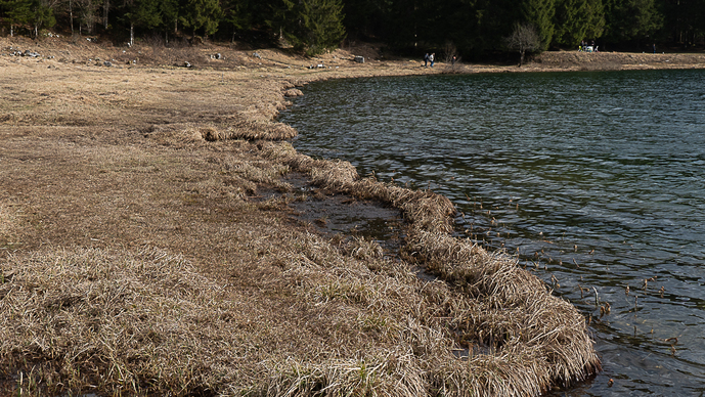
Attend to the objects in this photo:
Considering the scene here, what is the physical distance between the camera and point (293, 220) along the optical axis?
13136 millimetres

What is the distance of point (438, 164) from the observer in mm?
20714

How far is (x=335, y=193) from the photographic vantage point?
52.2 feet

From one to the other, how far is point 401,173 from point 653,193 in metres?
6.20

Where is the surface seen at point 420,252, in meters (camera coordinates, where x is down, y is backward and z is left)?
(0.88, -11.25, -1.08)

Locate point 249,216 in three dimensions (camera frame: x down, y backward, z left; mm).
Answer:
(349, -13152, 2003)

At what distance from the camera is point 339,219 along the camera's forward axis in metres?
13.6

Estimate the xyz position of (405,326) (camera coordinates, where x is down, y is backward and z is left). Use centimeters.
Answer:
(148, -792, -60)

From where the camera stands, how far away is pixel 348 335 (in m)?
7.69

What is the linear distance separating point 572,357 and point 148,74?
44.9 metres

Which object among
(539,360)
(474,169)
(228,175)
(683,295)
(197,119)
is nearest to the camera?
(539,360)

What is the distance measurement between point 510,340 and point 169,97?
30037mm

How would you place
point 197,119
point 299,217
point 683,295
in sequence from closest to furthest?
point 683,295 → point 299,217 → point 197,119

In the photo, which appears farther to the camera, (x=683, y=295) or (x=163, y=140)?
(x=163, y=140)

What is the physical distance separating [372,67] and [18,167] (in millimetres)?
59203

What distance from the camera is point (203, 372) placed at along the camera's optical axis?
6.79 metres

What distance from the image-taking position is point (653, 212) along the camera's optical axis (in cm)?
1500

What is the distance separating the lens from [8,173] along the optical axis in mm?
15544

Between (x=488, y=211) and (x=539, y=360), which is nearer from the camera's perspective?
(x=539, y=360)

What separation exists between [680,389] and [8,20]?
62.5 metres

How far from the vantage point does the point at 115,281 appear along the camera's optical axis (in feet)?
27.4

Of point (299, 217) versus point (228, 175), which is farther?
point (228, 175)

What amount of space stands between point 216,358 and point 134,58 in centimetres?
5756
